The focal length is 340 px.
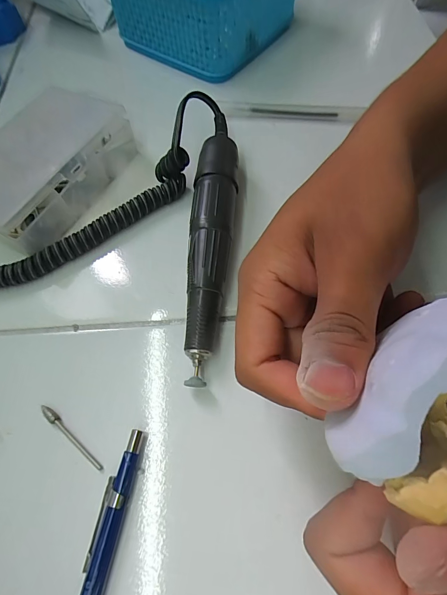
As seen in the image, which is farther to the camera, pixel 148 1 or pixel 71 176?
pixel 148 1

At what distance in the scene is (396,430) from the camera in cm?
8.7

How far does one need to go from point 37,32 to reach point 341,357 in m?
0.43

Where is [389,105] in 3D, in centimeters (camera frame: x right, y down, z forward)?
(7.7, -8.9, 15.6)

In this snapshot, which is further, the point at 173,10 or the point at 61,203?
the point at 173,10

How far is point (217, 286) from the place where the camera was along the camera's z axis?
0.19m

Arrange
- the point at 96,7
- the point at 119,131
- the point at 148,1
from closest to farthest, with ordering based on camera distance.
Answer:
the point at 119,131
the point at 148,1
the point at 96,7

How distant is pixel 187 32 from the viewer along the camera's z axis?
0.866 ft

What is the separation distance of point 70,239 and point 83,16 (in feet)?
0.81

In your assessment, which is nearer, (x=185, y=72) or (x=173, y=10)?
(x=173, y=10)

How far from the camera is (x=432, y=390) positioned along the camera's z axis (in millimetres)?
86

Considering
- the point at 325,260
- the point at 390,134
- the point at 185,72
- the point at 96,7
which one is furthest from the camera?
the point at 96,7

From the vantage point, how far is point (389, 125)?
15.1 centimetres

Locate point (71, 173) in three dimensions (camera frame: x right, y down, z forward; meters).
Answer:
(-0.094, -0.077, 0.209)

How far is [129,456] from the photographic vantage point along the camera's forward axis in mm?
161

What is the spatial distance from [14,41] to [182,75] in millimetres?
177

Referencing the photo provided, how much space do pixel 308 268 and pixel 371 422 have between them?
62mm

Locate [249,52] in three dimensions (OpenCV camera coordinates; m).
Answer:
(0.023, -0.215, 0.293)

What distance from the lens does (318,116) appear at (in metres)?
0.26

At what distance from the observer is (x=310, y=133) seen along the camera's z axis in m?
0.27

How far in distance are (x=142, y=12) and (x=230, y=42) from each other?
0.08 m

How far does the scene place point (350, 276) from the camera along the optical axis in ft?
0.39

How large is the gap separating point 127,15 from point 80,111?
0.426 feet
